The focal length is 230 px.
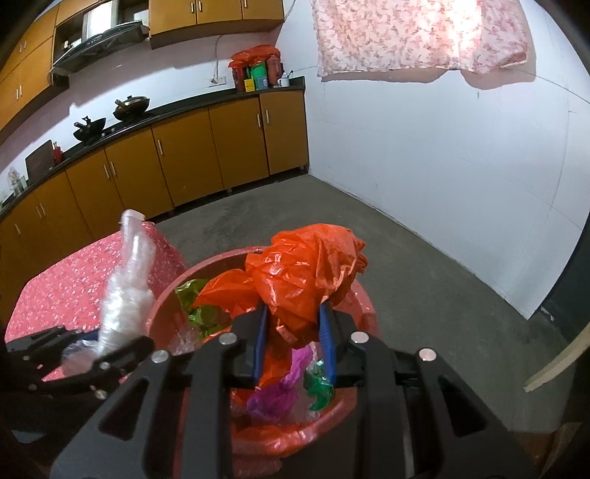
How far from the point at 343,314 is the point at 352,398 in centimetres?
12.3

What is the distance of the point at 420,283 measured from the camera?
864 mm

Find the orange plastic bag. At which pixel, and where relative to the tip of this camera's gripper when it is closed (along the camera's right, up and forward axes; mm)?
(305, 272), offset (4, 22, -26)

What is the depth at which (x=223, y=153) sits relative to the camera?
1519mm

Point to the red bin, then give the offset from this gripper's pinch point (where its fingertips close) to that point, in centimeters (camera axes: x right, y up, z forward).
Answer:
(364, 316), offset (7.6, -4.6, 10.0)

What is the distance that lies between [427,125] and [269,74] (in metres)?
1.46

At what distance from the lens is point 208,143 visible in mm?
1427

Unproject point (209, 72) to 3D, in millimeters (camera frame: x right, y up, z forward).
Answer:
(-777, 1538, 1535)

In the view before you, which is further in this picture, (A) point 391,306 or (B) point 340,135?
(B) point 340,135

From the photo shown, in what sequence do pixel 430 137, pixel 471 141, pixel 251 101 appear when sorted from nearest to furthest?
pixel 471 141 → pixel 430 137 → pixel 251 101

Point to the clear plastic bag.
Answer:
(125, 290)

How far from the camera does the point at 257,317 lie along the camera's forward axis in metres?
0.09

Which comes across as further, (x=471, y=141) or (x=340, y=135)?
(x=340, y=135)

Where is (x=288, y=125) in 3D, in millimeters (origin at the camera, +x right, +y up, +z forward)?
(-46, 911, 1631)

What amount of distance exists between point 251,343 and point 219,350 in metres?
0.01

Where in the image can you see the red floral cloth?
(74, 279)

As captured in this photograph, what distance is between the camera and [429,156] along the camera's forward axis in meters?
0.87

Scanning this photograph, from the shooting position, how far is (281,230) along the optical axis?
1.30m

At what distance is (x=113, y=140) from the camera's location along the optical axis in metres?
1.05

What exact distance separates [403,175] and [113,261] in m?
1.25

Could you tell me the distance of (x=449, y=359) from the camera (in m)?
0.56
